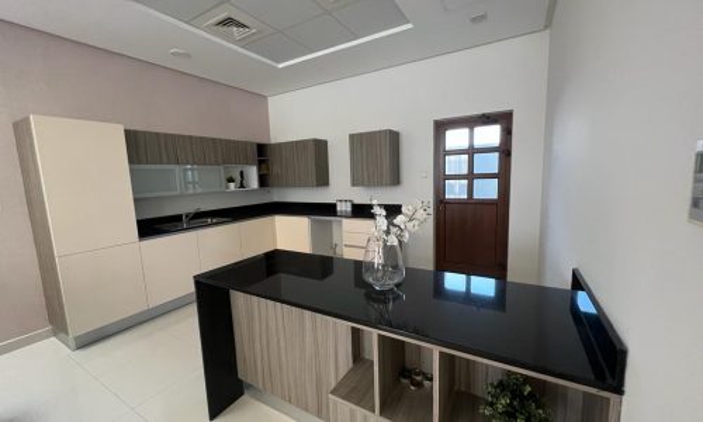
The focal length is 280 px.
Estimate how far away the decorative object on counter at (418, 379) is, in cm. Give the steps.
Endpoints: (416, 368), (416, 388)
True size ≈ 9.1 cm
Size in the image = 388 − 368 = 20 px
Distance from the camera = focal length × true size / size in the image = 280 × 9.1 / 20 = 127.4 cm
